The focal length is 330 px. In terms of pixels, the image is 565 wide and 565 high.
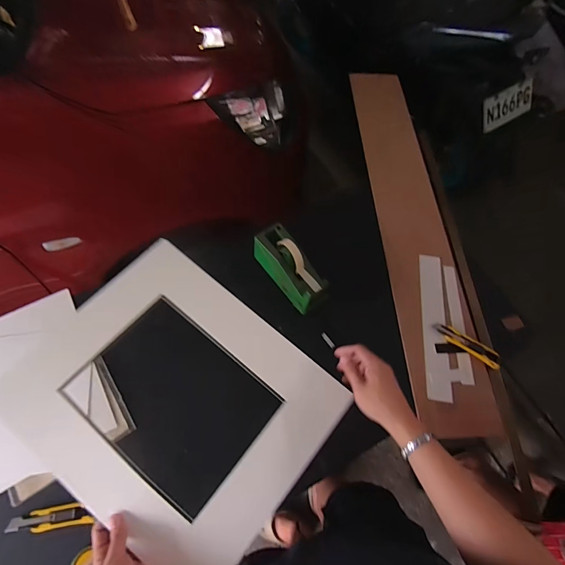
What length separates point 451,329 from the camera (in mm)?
775

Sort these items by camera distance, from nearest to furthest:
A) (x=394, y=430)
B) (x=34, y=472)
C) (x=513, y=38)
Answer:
(x=394, y=430)
(x=34, y=472)
(x=513, y=38)

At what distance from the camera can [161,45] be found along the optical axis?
2118 millimetres

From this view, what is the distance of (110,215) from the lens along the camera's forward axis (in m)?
1.152

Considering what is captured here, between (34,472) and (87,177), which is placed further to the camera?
(87,177)

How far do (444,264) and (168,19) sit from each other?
2.270m

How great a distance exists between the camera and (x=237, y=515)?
0.475 meters

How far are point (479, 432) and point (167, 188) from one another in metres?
1.193

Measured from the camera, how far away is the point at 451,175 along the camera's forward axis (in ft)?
5.115

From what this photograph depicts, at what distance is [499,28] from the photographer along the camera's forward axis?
1218mm

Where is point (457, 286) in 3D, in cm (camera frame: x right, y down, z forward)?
(44.5, 0.9, 84.2)

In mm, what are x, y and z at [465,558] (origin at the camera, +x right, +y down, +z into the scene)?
(202, 304, 365)

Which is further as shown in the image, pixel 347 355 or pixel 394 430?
pixel 347 355

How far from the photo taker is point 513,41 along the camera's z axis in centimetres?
118.1

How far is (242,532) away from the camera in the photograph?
0.470m

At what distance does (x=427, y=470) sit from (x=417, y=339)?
15.68 inches

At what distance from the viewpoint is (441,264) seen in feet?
2.838

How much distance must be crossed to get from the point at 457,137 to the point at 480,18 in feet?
1.373

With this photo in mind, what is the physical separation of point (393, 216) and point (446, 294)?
0.862ft

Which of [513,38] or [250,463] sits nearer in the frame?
[250,463]

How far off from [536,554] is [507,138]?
1805 mm

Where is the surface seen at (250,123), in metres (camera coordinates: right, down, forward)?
(-0.093, -0.464, 0.965)

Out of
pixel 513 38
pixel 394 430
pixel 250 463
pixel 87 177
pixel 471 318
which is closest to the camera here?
pixel 394 430
